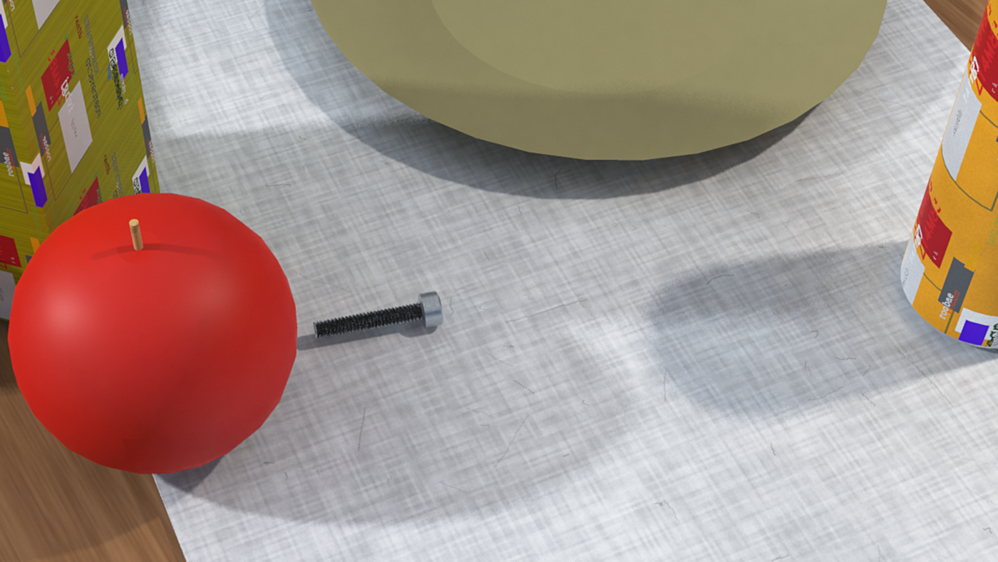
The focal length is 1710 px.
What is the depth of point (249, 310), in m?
0.48
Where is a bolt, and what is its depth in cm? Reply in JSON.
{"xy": [386, 317], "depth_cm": 55.0}
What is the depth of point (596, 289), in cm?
57.0
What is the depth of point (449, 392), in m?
0.54
